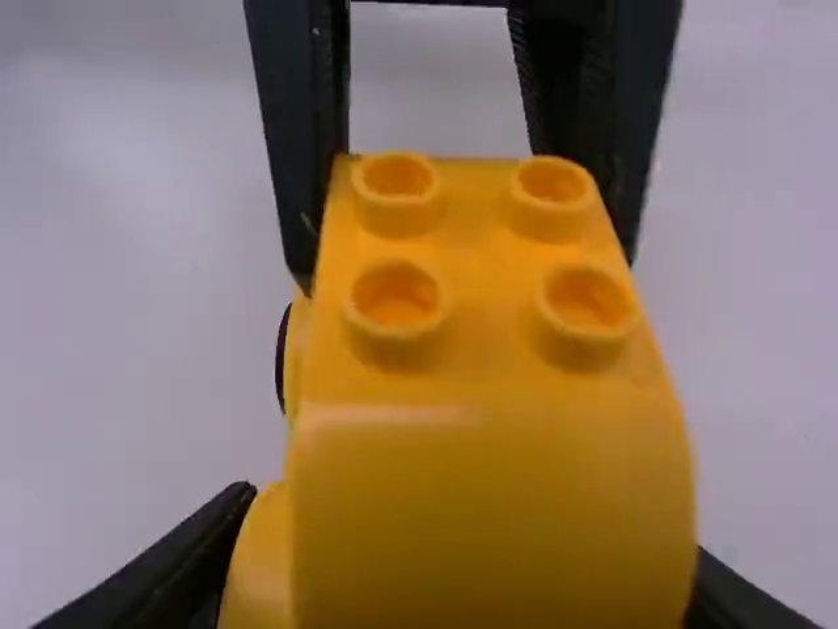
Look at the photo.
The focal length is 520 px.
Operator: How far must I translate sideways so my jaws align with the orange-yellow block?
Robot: It's 0.2 inches to the right.
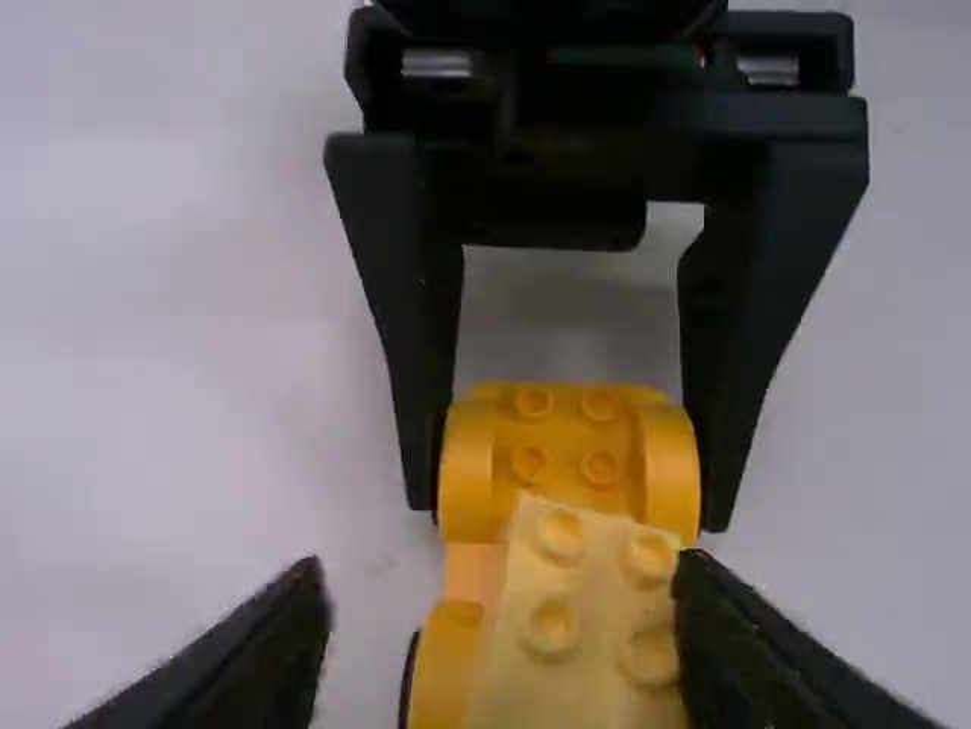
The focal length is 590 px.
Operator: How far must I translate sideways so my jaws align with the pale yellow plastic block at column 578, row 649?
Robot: It's 0.5 inches to the right.
